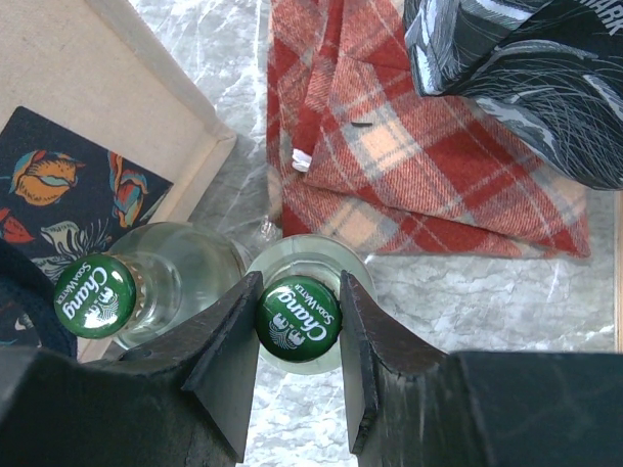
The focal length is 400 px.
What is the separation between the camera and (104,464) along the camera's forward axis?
5.0cm

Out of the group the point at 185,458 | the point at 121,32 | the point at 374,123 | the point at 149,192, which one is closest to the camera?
the point at 185,458

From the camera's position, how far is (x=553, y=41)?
16.3 cm

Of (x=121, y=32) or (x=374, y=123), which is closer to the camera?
(x=121, y=32)

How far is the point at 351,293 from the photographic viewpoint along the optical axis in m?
0.120

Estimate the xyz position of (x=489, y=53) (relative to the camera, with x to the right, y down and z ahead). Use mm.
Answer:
(74, -75, 166)

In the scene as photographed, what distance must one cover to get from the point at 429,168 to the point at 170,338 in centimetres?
21.4

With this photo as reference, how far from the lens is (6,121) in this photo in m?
0.139

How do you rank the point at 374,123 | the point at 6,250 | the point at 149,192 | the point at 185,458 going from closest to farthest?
1. the point at 185,458
2. the point at 6,250
3. the point at 149,192
4. the point at 374,123

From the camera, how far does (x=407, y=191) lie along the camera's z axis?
0.852 ft

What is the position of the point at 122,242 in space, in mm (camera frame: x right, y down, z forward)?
(-81, 4, 172)

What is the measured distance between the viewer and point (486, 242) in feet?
0.889

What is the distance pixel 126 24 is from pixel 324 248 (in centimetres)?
11.7

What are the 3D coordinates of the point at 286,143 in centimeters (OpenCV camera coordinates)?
(-1.7, -6.3, 28.3)

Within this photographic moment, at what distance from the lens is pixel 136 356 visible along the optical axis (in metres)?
0.075

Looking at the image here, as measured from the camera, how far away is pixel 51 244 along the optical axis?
0.185 m

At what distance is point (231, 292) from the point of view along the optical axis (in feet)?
0.399

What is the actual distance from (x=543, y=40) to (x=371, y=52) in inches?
5.16

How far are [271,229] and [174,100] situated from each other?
11.2 cm

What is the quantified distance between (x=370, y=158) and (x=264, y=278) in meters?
0.137

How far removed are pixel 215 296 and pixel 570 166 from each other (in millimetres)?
195

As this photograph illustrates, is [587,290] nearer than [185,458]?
No
